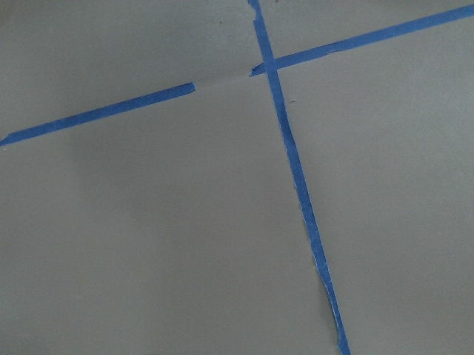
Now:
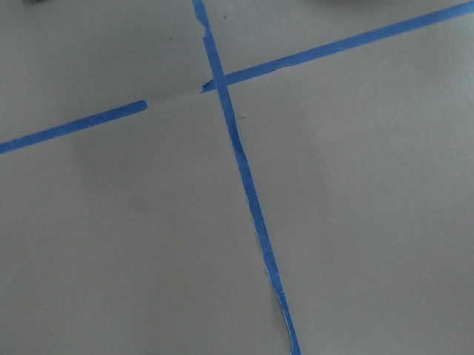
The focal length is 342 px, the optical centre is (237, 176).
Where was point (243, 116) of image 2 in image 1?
[292, 100]
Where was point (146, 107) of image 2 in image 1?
[193, 90]
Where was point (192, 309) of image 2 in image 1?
[236, 297]
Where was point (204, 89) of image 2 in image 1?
[253, 73]
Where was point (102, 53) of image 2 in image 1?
[150, 34]
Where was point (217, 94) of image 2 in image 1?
[266, 77]
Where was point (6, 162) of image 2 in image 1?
[48, 142]
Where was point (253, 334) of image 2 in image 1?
[299, 325]
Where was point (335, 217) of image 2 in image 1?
[387, 205]
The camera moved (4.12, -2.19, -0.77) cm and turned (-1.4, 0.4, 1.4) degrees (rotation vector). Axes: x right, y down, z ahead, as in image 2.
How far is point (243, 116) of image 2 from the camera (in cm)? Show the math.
Same point in image 1: (292, 100)
Lens distortion: small
Without the rotation = (292, 100) rotated by (1.4, -0.4, -1.4) degrees = (288, 90)
Shift in x = 288 - 243 = 45 px
Pixels from centre = 288 - 237 = 51 px
Depth = (focal length * move right - pixels from centre * move ahead) / shift = (342 * 4.12 - 51 * (-0.77)) / 45 = (1409.04 - (-39.27)) / 45 = 1448.31 / 45 = 32.2 cm
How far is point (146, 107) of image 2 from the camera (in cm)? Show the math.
Same point in image 1: (193, 90)
Lens distortion: small
Without the rotation = (193, 90) rotated by (1.4, -0.4, -1.4) degrees = (188, 82)
Shift in x = 188 - 146 = 42 px
Pixels from centre = 188 - 237 = -49 px
Depth = (focal length * move right - pixels from centre * move ahead) / shift = (342 * 4.12 - (-49) * (-0.77)) / 42 = (1409.04 - 37.73) / 42 = 1371.31 / 42 = 32.7 cm
